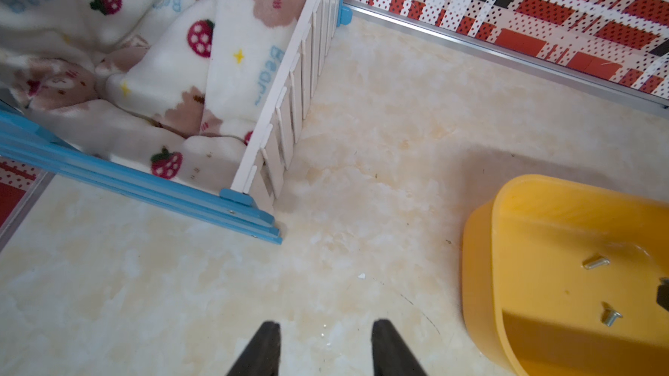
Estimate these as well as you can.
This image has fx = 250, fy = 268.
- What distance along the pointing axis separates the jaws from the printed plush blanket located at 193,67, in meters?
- 0.20 m
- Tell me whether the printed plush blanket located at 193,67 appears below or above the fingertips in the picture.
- Above
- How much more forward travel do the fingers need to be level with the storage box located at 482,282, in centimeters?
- 9 cm
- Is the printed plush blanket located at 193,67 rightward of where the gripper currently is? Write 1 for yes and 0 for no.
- 0
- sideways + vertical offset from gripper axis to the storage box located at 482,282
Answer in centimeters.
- Right 13 cm, down 7 cm
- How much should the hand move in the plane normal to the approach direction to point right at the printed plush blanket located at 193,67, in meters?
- Left 0.12 m, up 0.08 m
